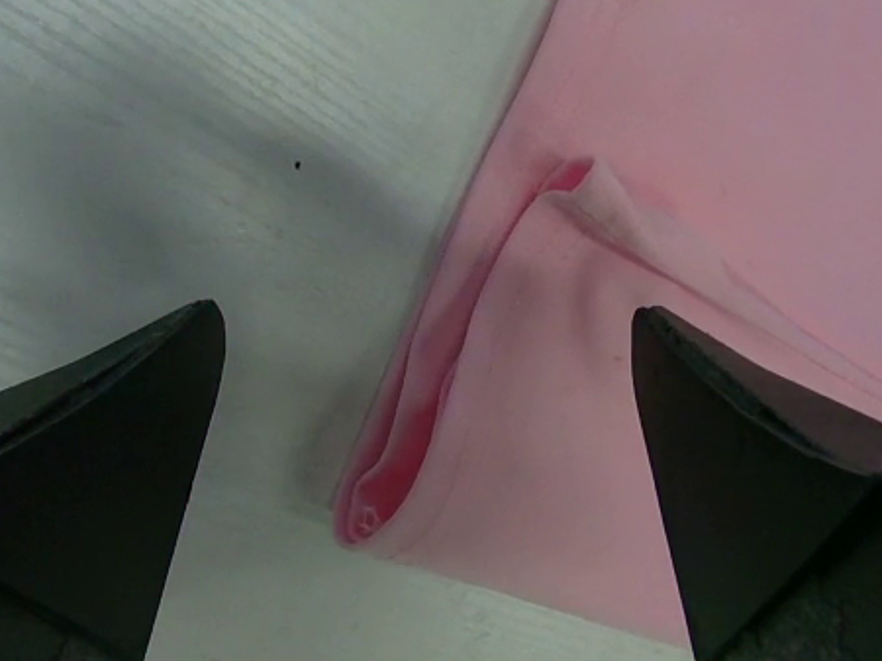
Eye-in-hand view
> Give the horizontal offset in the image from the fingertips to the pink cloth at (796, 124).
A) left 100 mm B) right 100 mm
B)
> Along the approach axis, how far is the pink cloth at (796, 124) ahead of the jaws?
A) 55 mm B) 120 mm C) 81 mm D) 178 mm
C)
